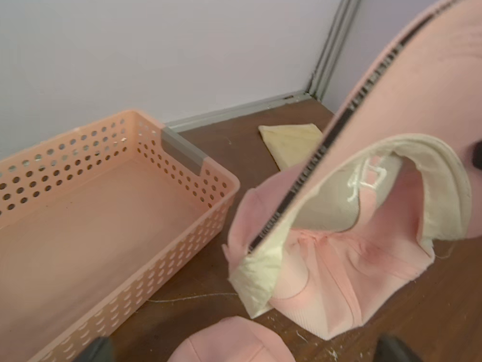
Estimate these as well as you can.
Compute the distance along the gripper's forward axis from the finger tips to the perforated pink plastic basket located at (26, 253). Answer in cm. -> about 22.2 cm
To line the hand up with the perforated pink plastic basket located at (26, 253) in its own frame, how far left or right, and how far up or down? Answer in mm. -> 242 mm left; 164 mm down
